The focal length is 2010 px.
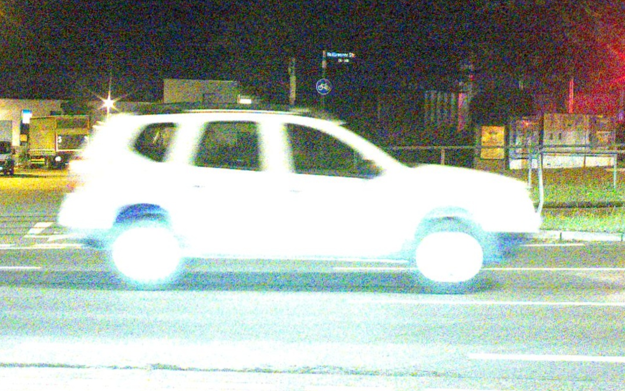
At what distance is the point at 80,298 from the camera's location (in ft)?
56.8

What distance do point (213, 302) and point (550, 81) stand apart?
115ft

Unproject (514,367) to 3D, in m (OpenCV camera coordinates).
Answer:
(1.31, 1.11, 13.15)

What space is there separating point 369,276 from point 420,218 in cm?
78

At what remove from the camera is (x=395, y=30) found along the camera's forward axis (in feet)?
189

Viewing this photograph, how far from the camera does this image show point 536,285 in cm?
1886

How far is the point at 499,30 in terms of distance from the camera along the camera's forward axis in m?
54.0

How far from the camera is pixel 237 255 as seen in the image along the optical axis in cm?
1782

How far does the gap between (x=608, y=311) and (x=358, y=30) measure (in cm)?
4242

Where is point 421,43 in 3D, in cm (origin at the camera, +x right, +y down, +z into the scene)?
(314, -434, 5792)

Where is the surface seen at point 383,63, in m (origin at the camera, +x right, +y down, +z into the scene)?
(2.05, -3.80, 58.12)

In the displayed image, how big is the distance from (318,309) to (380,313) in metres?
0.57

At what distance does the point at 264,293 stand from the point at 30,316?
114 inches

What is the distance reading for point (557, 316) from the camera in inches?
639

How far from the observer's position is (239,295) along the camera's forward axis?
17.5 meters

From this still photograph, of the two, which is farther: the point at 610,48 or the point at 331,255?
the point at 610,48

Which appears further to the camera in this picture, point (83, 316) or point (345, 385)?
point (83, 316)

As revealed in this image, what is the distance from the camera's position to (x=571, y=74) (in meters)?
51.2

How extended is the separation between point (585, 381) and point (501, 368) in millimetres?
757

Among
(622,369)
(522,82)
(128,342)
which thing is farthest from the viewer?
(522,82)

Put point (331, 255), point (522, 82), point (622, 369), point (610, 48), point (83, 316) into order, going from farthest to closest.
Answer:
point (522, 82)
point (610, 48)
point (331, 255)
point (83, 316)
point (622, 369)

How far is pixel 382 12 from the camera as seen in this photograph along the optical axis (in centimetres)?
5805

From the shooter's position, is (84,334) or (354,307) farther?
(354,307)
